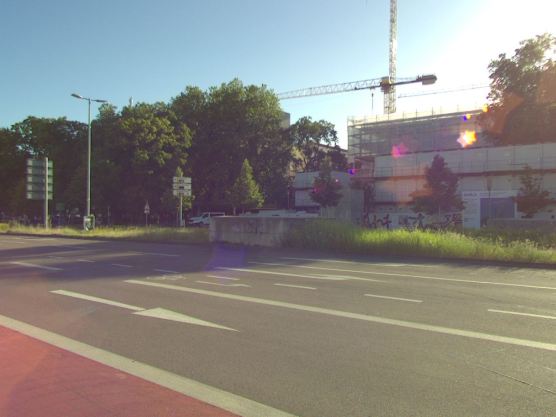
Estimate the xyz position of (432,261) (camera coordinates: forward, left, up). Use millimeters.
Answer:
(12517, -4199, -1407)

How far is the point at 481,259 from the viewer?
1204cm

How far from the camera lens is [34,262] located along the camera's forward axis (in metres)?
13.8

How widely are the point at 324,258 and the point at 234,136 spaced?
63.8 m

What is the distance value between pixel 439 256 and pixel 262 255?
18.3 feet

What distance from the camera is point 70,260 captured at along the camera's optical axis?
566 inches

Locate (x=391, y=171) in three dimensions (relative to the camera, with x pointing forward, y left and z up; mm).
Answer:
(53265, -13192, 4255)

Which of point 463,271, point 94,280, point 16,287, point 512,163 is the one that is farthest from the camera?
point 512,163

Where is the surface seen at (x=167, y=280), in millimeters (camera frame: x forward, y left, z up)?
(9745, 2378, -1511)

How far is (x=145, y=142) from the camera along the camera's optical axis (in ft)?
204

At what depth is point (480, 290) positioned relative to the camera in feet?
26.7

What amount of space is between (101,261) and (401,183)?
43489 mm

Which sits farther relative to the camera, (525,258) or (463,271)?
(525,258)

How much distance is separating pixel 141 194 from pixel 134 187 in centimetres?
858

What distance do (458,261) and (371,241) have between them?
2694mm

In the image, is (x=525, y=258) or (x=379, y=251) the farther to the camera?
(x=379, y=251)

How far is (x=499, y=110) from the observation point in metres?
59.7

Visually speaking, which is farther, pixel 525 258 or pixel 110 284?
pixel 525 258

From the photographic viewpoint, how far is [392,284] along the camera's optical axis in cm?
889

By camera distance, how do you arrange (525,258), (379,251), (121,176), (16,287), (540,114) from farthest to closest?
(121,176) → (540,114) → (379,251) → (525,258) → (16,287)

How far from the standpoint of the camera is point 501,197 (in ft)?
146

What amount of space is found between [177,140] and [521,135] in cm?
4519

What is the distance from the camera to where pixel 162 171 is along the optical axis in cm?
6768
